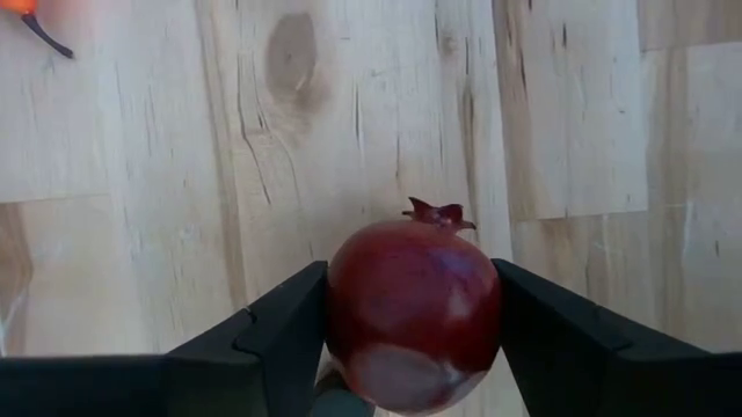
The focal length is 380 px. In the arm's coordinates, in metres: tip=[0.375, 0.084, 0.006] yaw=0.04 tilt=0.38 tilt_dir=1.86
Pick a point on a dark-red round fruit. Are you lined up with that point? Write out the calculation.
Dark-red round fruit: at (414, 307)
Spot straight below the gripper: (414, 272)
Offset right in the image ≈ 0.001 m
Offset up in the image ≈ -0.002 m
Image right, in the arm's axes = (cos(yaw), sin(yaw)) = (cos(0.04), sin(0.04)) = (0.999, 0.040)
Image up, in the arm's axes = (-sin(yaw), cos(yaw)) = (-0.040, 0.999)
Move = offset right × image right + offset up × image up = 0.001 × (0.999, 0.040) + (-0.002) × (-0.040, 0.999) = (0.001, -0.002) m
New position = tip + move = (0.375, 0.084) + (0.001, -0.002) = (0.376, 0.082) m
Distance to move = √(0.001² + (-0.002)²) = 0.002 m
Lined up (within 0.02 m)? 0.002 < 0.02, so yes
